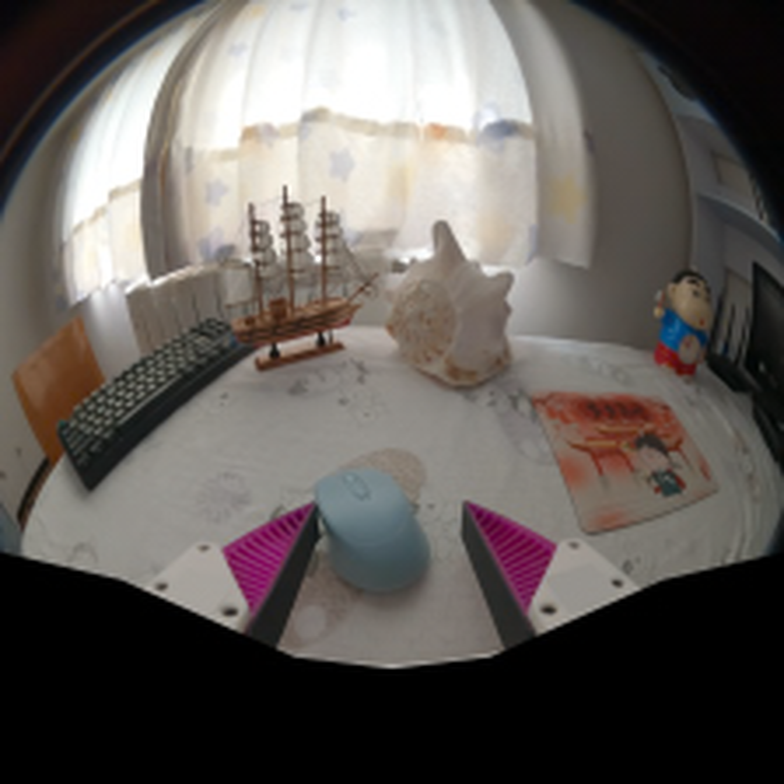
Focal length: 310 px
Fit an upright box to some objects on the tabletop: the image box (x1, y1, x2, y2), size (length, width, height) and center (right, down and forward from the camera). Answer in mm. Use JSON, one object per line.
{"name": "light blue computer mouse", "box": [315, 469, 430, 592], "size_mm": [80, 56, 40], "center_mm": [-15, 89, 179]}

